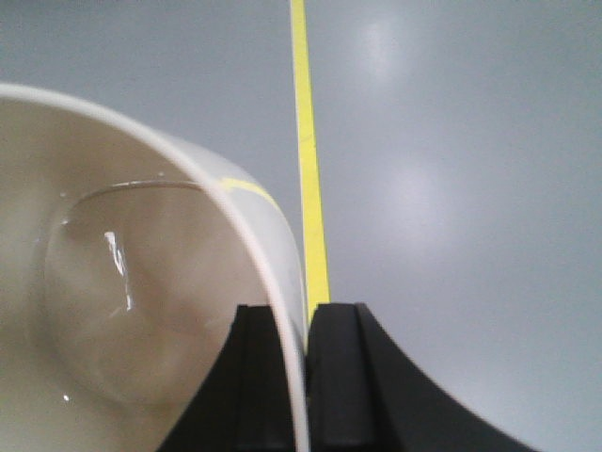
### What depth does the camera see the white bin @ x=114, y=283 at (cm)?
19.7 cm

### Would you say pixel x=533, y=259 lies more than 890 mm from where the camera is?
yep

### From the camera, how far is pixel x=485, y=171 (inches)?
52.4 in

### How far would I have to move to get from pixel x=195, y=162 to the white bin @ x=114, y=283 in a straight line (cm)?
10.9 cm

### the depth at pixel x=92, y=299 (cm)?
19.1 cm

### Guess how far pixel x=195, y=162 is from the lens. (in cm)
11.2 cm

